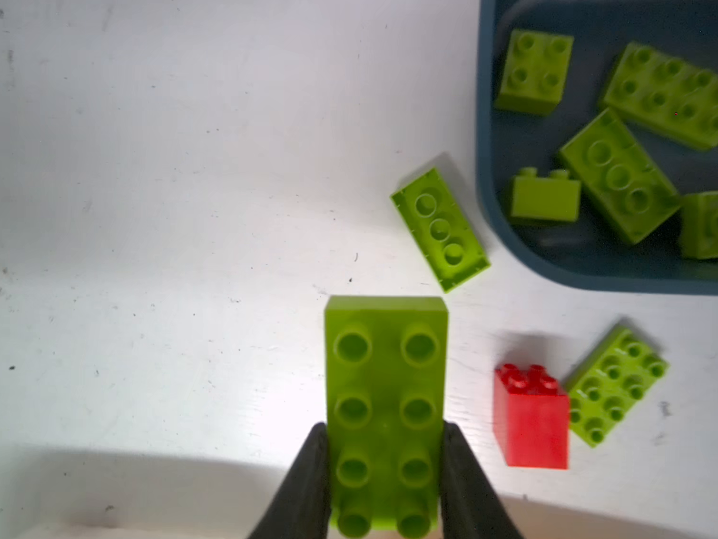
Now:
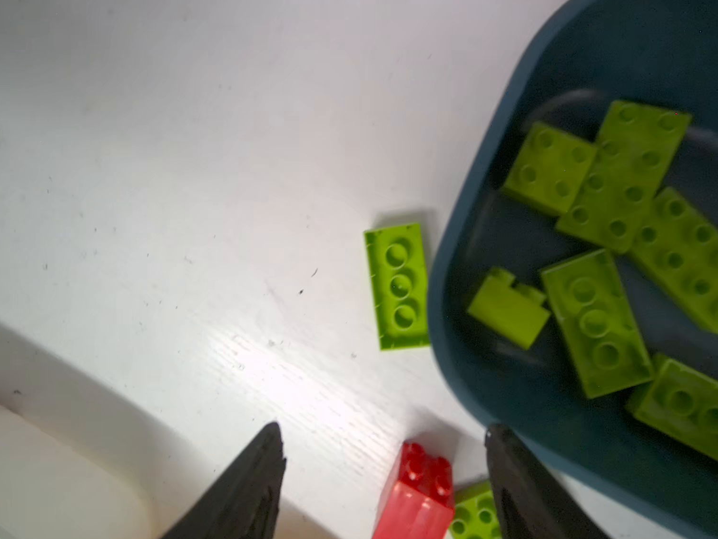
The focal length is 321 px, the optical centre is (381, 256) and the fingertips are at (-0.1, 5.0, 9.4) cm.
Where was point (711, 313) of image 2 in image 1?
[704, 130]
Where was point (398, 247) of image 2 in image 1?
[425, 196]
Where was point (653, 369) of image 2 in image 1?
[681, 198]
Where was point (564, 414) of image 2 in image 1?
[629, 261]
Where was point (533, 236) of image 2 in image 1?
[535, 135]
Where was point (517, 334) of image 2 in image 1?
[561, 212]
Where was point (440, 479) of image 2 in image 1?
[544, 377]
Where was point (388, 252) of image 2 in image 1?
[418, 205]
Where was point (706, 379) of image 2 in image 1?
out of view
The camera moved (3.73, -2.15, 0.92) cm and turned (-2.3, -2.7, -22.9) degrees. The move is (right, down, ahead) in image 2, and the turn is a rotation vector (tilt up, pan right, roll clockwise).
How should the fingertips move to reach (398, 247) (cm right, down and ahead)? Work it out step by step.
Same point in image 1: (425, 196)
Lens distortion: small
With the camera's turn undone = (425, 196) rotated by (2.3, 2.7, 22.9) degrees = (463, 208)
Shift in x = 463 - 398 = 65 px
Pixels from centre = 463 - 381 = 82 px
Depth = (focal length * move right - pixels from centre * move ahead) / shift = (321 * 3.73 - 82 * 0.92) / 65 = (1197.33 - 75.44) / 65 = 1121.89 / 65 = 17.3 cm
Right of the camera = (x - centre x) * depth / focal length = (398 - 381) * 17.3 / 321 = 0.9 cm
Down from the camera = (y - centre y) * depth / focal length = (247 - 256) * 17.3 / 321 = -0.5 cm
Offset = (right, down, depth) - fingertips = (0.9, -0.5, 17.3) - (-0.1, 5.0, 9.4) = (1.0, -5.5, 7.9) cm
Between the fingers? no
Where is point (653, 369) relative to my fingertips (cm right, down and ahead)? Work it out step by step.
Same point in image 1: (681, 198)
Lens distortion: small
With the camera's turn undone = (681, 198) rotated by (2.3, 2.7, 22.9) degrees = (712, 313)
Shift in x = 712 - 653 = 59 px
Pixels from centre = 712 - 381 = 331 px
Depth = (focal length * move right - pixels from centre * move ahead) / shift = (321 * 3.73 - 331 * 0.92) / 59 = (1197.33 - 304.52) / 59 = 892.81 / 59 = 15.1 cm
Right of the camera: about 12.8 cm
Down from the camera: about 5.0 cm
Offset = (right, down, depth) - fingertips = (12.8, 5.0, 15.1) - (-0.1, 5.0, 9.4) = (12.9, 0.0, 5.7) cm
Between the fingers? no
